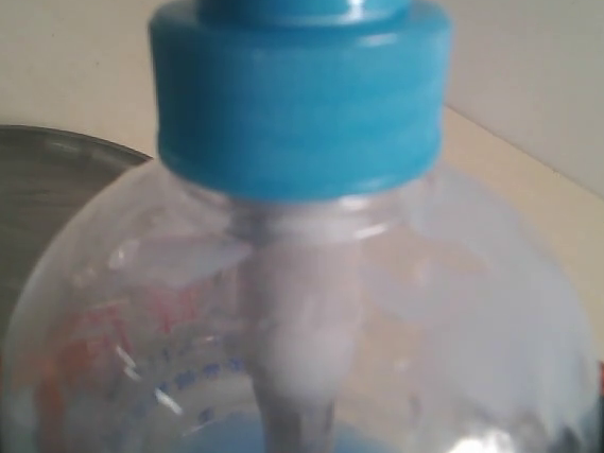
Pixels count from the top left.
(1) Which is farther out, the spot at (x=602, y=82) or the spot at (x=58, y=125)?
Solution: spot at (x=602, y=82)
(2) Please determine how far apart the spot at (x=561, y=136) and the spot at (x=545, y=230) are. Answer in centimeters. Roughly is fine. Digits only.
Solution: 10
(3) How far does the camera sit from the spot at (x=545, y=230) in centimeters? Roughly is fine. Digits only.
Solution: 40
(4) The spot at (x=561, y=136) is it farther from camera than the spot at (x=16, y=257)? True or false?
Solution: True
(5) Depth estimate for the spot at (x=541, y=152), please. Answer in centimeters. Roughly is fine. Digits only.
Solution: 46
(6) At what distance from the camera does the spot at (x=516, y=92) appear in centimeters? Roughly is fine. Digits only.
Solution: 44
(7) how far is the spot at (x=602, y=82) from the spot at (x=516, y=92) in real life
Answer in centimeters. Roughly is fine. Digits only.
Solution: 6
